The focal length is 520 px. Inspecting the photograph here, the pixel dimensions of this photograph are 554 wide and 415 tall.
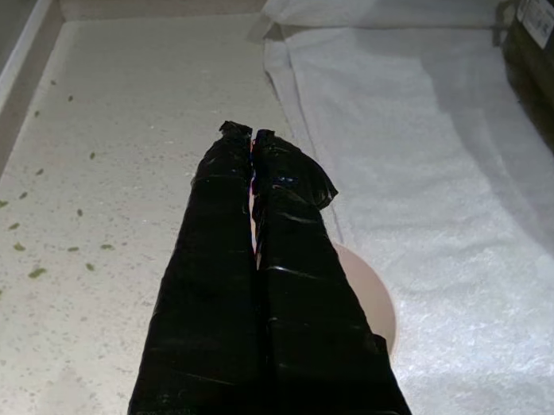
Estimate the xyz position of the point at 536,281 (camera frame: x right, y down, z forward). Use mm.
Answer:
(174, 50, 382)

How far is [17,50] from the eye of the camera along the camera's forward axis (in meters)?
0.507

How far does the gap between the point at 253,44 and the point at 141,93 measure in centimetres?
15.0

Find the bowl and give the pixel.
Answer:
(371, 294)

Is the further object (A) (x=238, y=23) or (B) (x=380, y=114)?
(A) (x=238, y=23)

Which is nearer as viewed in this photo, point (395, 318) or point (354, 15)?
point (395, 318)

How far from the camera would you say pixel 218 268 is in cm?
9.0

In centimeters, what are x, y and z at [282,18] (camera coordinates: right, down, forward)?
(0.5, -20.9, 57.2)

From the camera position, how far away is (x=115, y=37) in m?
0.603

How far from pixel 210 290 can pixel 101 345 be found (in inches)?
11.01

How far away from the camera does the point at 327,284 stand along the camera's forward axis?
8.9 cm

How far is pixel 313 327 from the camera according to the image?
8.0cm

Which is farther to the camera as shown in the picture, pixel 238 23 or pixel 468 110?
pixel 238 23

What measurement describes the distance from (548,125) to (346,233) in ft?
0.730

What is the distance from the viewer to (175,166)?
1.481 feet

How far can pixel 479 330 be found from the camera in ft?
1.160

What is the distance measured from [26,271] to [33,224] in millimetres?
47

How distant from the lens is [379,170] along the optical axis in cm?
45.4
